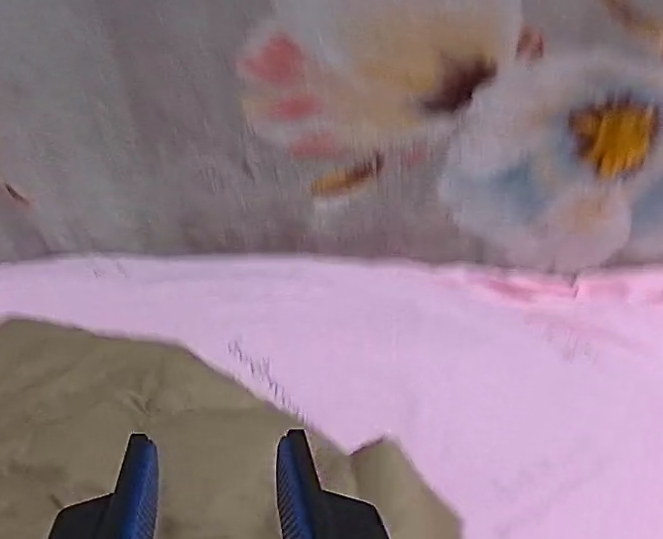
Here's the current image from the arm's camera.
(1) Would you say the spot at <637, 366> lies more than 200 millimeters from where the camera is?
A. Yes
B. No
Solution: A
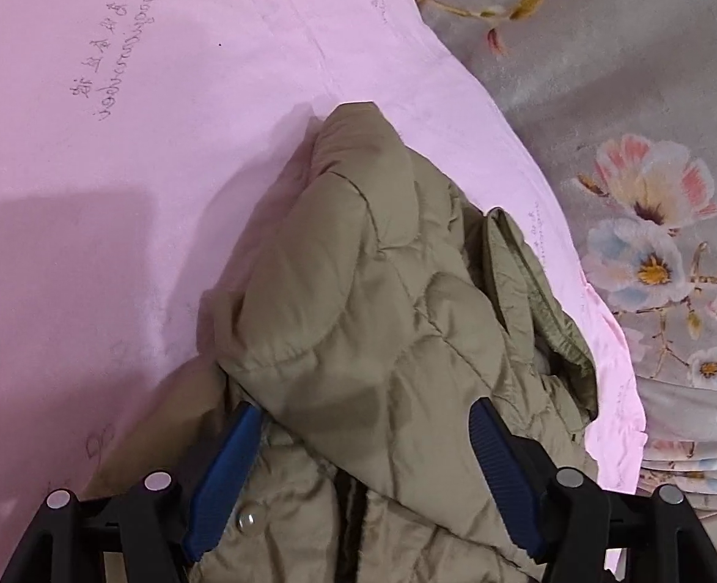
(2) Would you say the spot at <448, 139> lies more than 800 millimeters from where the camera is?
A. Yes
B. No
Solution: B
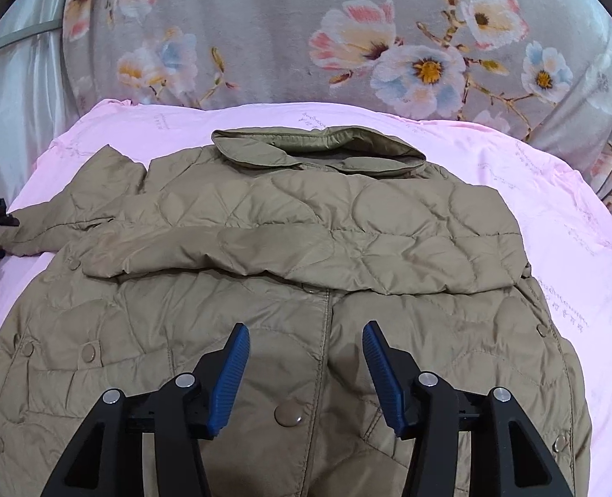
(3) Would you say the spot at <336, 368> lies more than 200 millimeters from where the camera is?
A. No
B. Yes
Solution: A
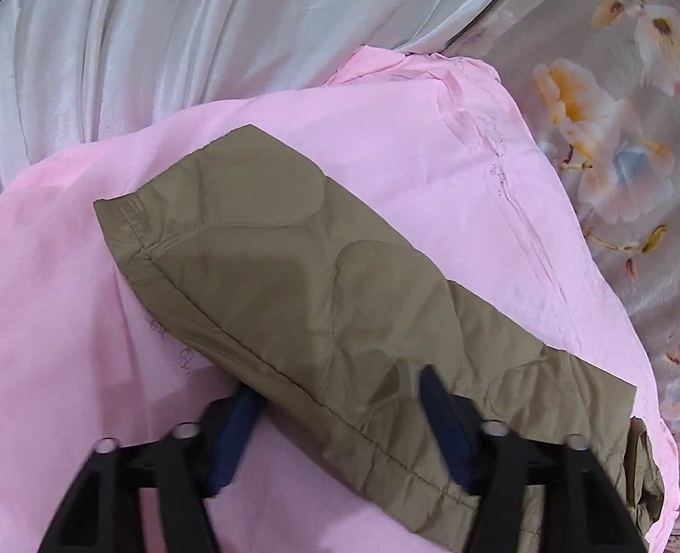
(4) Would you say the spot at <435, 120> lies more than 300 millimeters from where the camera is?
A. Yes
B. No
Solution: B
